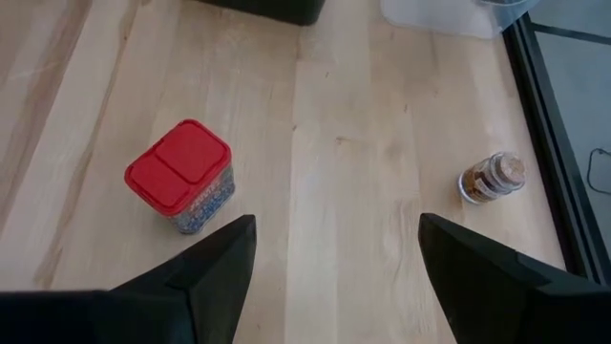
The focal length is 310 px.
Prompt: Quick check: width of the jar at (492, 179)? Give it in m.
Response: 0.039

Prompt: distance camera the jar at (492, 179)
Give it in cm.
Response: 29.7

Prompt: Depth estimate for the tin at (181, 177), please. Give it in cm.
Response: 20.9

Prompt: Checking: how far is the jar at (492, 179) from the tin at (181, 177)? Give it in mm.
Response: 279

